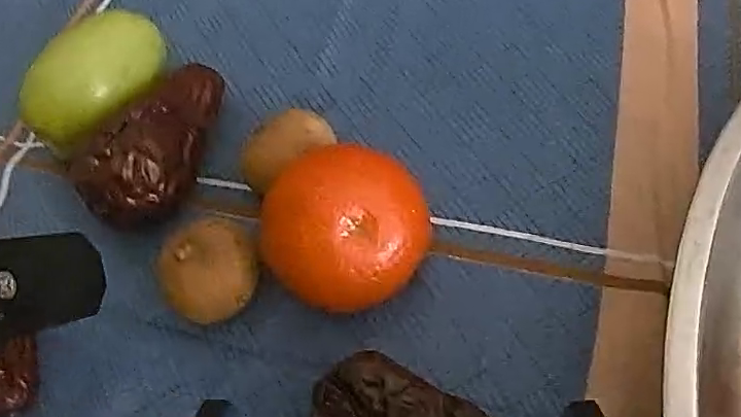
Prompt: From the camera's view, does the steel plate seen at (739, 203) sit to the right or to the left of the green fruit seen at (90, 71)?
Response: Right.

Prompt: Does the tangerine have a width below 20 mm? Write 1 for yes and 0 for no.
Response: 0

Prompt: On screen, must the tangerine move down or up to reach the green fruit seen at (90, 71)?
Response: Up.

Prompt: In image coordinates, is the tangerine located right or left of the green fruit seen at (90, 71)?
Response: Right.

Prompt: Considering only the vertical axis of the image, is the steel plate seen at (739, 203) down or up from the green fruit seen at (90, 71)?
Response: Down.

